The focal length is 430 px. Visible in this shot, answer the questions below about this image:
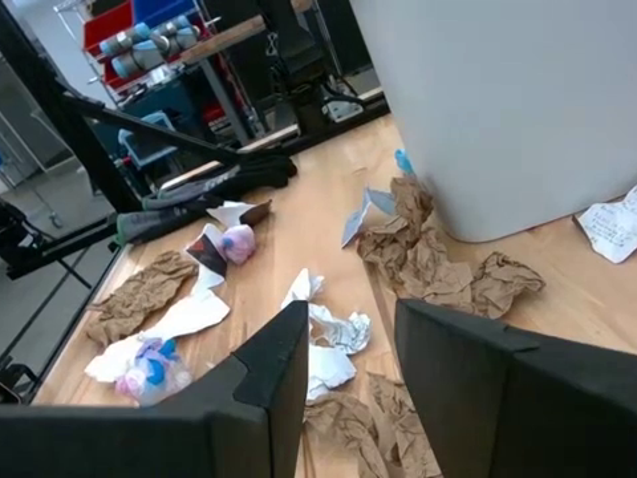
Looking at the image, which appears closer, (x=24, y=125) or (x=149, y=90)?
(x=149, y=90)

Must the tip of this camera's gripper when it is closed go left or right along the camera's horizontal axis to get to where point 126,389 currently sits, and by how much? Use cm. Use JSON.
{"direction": "left", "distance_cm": 15.9}

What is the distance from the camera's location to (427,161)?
1.064 ft

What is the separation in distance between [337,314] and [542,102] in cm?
21.2

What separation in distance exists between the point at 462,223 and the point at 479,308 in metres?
0.085

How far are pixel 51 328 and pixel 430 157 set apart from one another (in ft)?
9.325

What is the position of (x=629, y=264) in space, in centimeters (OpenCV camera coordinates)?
(20.1, 1.7, 27.9)

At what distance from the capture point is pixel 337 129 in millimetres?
726

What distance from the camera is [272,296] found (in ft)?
1.354

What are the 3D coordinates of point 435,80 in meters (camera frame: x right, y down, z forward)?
(0.073, -0.099, 0.271)

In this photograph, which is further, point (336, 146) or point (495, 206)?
point (336, 146)

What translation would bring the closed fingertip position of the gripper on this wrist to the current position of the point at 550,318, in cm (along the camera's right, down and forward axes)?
(13.6, 3.0, 16.0)

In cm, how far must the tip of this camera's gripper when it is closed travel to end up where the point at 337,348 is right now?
20.9

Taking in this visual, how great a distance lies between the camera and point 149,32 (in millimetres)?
2499

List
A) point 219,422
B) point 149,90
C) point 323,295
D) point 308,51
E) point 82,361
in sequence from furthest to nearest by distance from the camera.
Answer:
point 149,90
point 308,51
point 82,361
point 323,295
point 219,422

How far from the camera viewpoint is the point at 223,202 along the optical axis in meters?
0.643

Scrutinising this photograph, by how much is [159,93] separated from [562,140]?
2622 mm

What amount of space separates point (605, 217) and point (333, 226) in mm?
250

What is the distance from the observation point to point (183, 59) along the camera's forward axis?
2.438 m

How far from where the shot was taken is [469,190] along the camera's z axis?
320mm

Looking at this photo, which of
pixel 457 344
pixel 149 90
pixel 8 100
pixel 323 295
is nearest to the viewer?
pixel 457 344

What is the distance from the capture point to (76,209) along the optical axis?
3.717 metres

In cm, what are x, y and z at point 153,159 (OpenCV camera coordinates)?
(-101.0, -48.1, 262.2)

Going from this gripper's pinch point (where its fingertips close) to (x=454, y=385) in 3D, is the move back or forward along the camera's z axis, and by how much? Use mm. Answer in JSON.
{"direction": "back", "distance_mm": 42}

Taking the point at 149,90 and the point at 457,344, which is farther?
the point at 149,90

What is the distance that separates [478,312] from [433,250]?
2.50 inches

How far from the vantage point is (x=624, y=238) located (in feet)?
0.962
